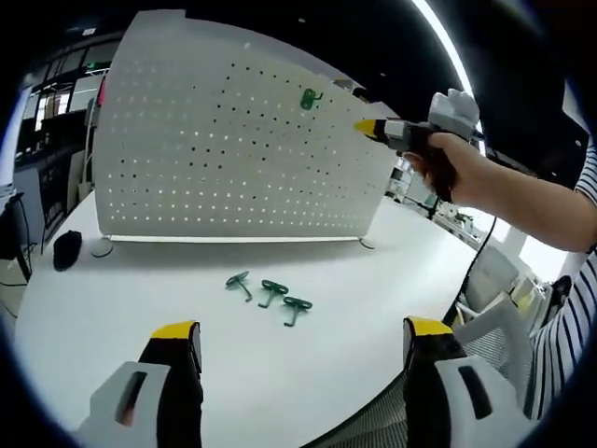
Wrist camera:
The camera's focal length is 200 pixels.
Q: Work out how far the spot at (160, 311) is from the camera's viewpoint. Answer in metres. Digits only.
A: 0.19
Q: What's the camera's distance to the spot at (374, 131)? Answer in metres. Digits only.
A: 0.26
Q: What's the 3D distance the spot at (290, 149) to the white perforated metal board at (224, 159)? Answer in metres. Digits only.
A: 0.13
Q: I need to know which of the spot at (290, 149) and the white perforated metal board at (224, 159) is farther from the camera.
A: spot at (290, 149)
Q: Figure out the depth difference between the spot at (348, 78) and the closer spot at (255, 202)
Answer in metres. Digits only.
A: 2.35
Q: the depth at the spot at (311, 182)? Answer in metres. Digits only.
A: 0.42
